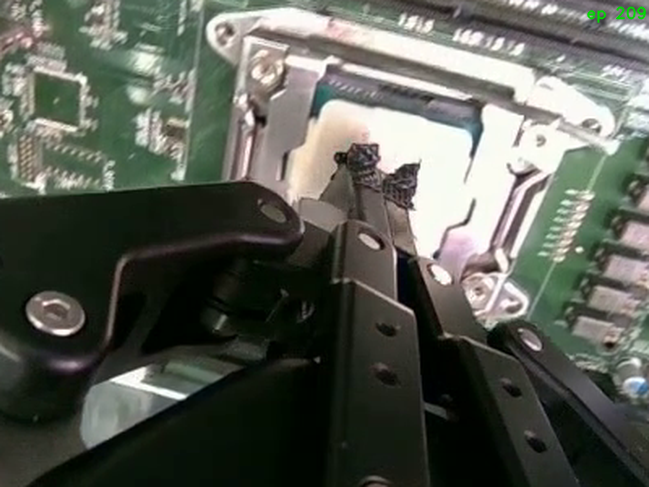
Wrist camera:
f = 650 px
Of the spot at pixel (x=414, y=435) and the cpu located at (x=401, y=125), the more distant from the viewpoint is the cpu located at (x=401, y=125).
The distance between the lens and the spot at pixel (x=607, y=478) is 9.7 cm.
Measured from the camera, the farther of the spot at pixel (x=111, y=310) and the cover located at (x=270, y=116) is the cover located at (x=270, y=116).
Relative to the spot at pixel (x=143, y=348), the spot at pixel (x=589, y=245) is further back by 7.8 cm.
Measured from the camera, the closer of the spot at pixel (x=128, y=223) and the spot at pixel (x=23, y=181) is the spot at pixel (x=128, y=223).
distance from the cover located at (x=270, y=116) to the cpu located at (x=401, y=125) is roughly 3.3 cm
